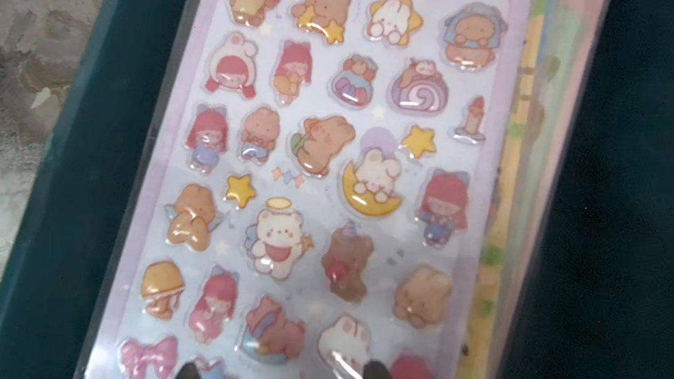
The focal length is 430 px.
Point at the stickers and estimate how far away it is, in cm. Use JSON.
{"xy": [334, 137], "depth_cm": 12.7}
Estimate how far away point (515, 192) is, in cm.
11.4
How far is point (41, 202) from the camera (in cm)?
12.6
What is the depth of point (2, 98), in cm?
23.0
